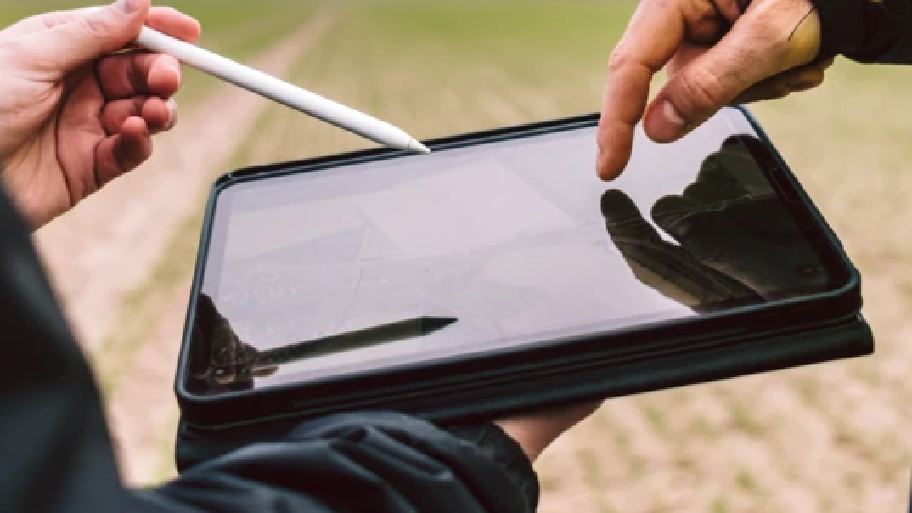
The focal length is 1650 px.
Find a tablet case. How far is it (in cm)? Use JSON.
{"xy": [532, 369], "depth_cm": 53.7}
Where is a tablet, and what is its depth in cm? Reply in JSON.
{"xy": [508, 277], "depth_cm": 59.2}
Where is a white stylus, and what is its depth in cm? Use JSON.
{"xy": [279, 92], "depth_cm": 63.7}
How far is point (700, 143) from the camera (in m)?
0.686
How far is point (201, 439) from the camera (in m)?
0.542
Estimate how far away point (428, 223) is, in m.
0.638
